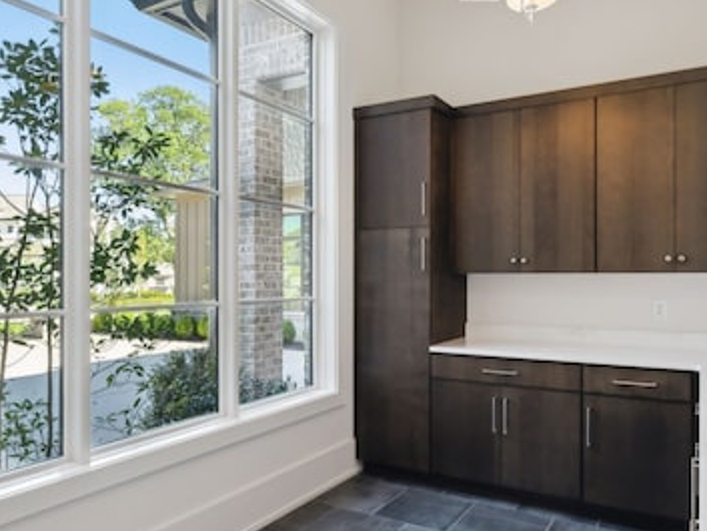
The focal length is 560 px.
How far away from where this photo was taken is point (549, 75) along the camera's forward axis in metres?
3.76

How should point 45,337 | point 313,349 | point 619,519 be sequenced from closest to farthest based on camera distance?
point 45,337 < point 619,519 < point 313,349

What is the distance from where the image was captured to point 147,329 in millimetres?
2544

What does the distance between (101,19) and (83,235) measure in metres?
0.90

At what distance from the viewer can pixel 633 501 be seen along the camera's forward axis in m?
2.80

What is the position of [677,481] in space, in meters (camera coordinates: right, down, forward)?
(1.64, 1.09, 2.70)

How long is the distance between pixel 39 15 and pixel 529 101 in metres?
2.57

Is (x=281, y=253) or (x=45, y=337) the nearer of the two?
(x=45, y=337)

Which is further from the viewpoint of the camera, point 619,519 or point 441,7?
point 441,7

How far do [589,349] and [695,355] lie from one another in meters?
0.57

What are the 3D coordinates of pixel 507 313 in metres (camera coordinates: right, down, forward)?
(1.09, 0.34, 3.86)

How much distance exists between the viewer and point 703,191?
2.94 m

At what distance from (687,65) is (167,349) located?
338 centimetres

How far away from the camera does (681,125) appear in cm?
300

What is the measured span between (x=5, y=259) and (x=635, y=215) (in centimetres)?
304

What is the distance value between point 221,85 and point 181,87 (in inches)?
8.9

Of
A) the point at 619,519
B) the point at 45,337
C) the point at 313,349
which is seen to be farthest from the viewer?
the point at 313,349

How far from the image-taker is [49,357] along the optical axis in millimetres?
2194

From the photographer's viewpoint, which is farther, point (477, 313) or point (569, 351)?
point (477, 313)

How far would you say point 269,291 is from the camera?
10.8ft

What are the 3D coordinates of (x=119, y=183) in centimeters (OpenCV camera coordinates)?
(-97, -34, 245)

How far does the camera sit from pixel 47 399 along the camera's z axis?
7.19 feet

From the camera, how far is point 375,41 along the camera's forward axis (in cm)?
409
